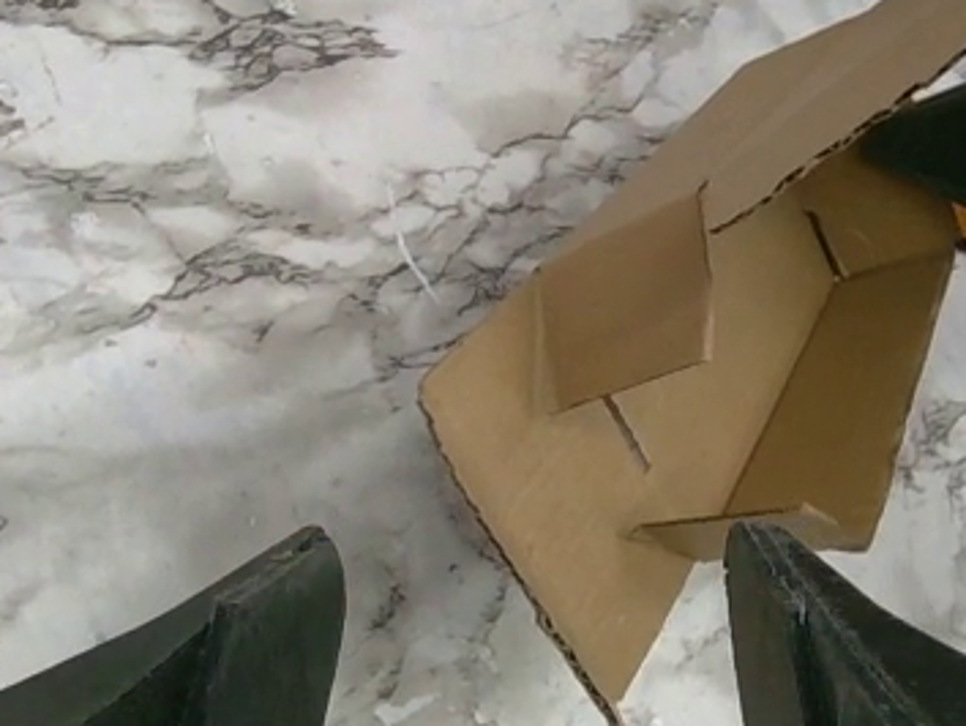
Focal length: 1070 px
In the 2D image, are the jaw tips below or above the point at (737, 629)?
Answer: above
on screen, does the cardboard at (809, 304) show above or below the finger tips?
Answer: above
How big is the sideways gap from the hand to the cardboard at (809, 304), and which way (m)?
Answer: right 0.089 meters
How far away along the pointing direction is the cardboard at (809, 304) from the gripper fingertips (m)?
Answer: 0.196 meters
